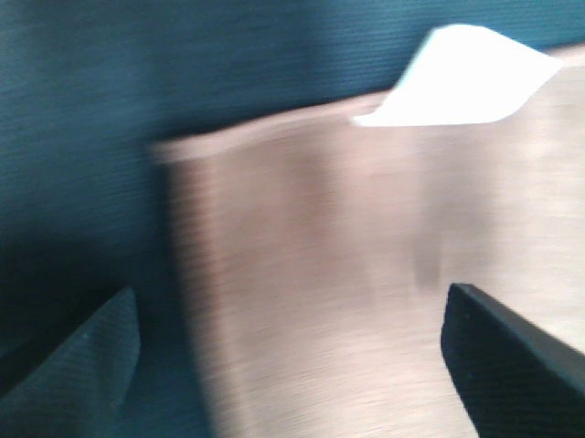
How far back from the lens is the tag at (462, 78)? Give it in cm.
12.0 centimetres, roughly.
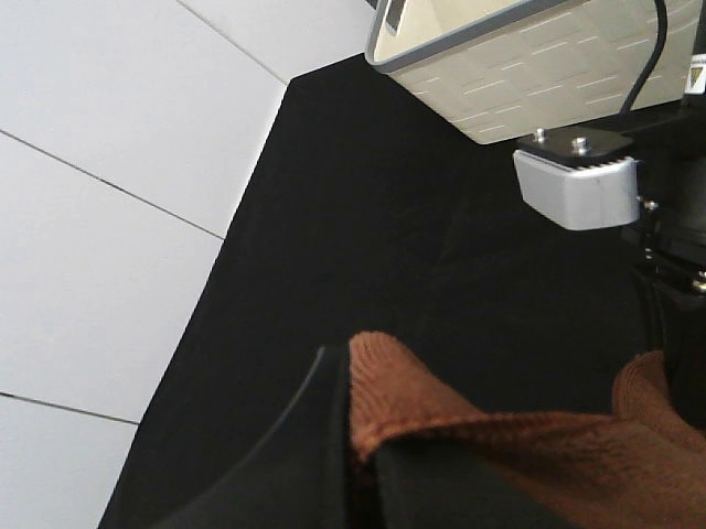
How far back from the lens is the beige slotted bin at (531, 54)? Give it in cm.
54.0 centimetres, roughly.
